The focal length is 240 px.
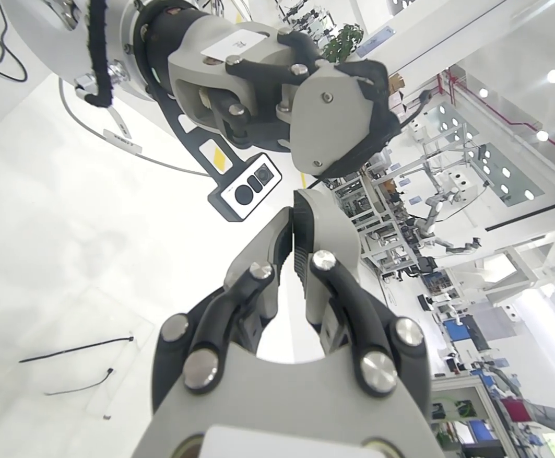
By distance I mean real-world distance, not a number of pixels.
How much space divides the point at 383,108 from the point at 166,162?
48.4cm

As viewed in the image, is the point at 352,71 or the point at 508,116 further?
the point at 508,116

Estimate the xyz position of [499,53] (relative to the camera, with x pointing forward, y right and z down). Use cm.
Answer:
(432.2, 479.5, -379.9)

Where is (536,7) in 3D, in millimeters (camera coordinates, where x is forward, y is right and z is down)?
(3297, 4485, -3819)

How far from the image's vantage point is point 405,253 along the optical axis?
13.380 feet

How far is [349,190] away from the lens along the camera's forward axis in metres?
4.495

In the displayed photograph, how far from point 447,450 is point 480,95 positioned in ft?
23.113

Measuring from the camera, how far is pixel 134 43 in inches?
5.50

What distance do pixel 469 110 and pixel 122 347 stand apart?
7916mm

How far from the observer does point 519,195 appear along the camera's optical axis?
483.7cm

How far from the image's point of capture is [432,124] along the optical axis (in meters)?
5.436

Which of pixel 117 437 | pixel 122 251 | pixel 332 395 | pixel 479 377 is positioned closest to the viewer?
pixel 332 395

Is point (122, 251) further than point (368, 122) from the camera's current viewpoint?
Yes

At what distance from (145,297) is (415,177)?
17.320 feet

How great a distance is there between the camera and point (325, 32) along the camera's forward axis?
5267 millimetres

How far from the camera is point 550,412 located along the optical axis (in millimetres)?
2227

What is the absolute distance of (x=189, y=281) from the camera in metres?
0.436
